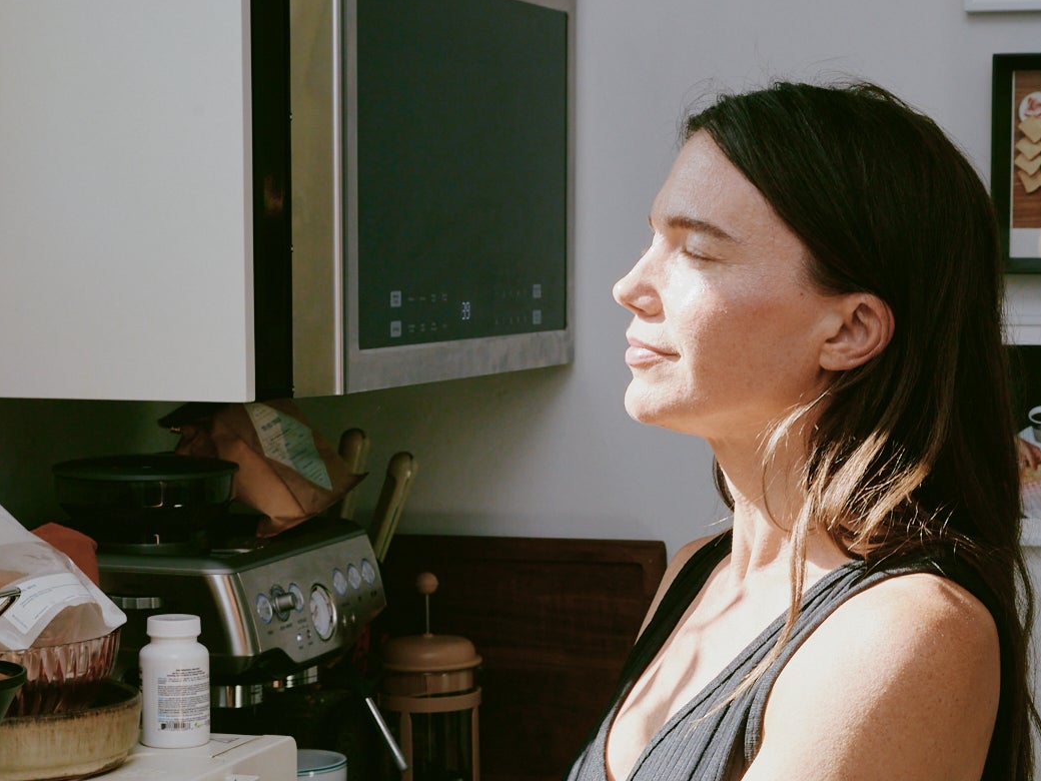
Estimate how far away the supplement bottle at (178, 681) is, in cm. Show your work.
Edge pixels: (172, 613), (176, 747)
Physical size ~ 11.9 cm
Apparent size = sqrt((176 - 172)**2 + (747 - 613)**2) = 134 px
Focal length ~ 1860 px
Distance = focal length * physical size / apparent size = 1860 * 11.9 / 134 = 165.2 cm
